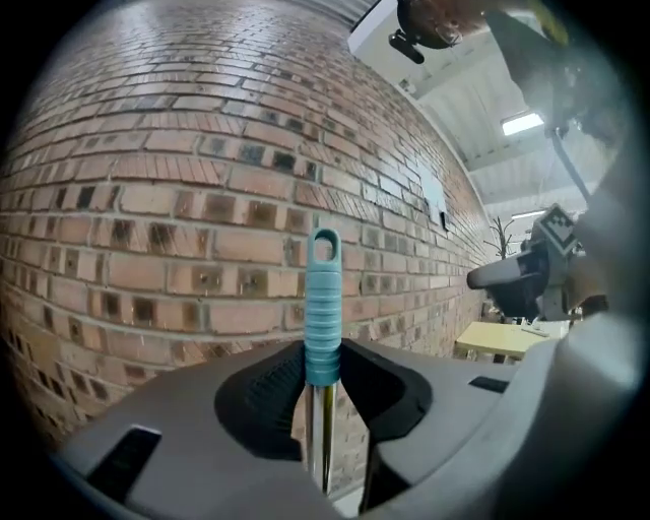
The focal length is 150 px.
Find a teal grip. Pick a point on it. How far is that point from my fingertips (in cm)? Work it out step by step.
Where the fingertips would meet: pixel (337, 330), depth ≈ 11.0 cm
Teal grip: pixel (323, 284), depth ≈ 9.5 cm
Forward = object depth − fingertip depth = 9.5 − 11.0 = -1.5 cm
Right of the fingertips ≈ -1.0 cm
Down from the fingertips ≈ -3.8 cm
Distance = √(forward² + right² + down²) = √((-1.5)² + (-1.0)² + (-3.8)²) = 4.2 cm
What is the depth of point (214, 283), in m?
0.204
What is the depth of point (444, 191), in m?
0.740
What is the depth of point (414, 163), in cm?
56.7
